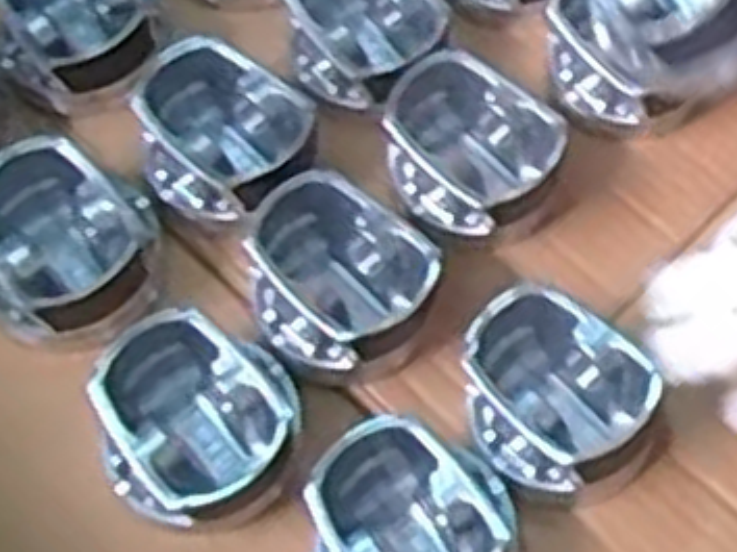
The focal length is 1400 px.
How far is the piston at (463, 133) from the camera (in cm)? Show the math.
Endpoints: (467, 52), (467, 242)
Actual span ≈ 8.3 cm
Span in the image = 242 − 52 = 190 px
Depth = focal length × actual span ÷ span in the image = 1400 × 8.3 ÷ 190 = 61.2 cm
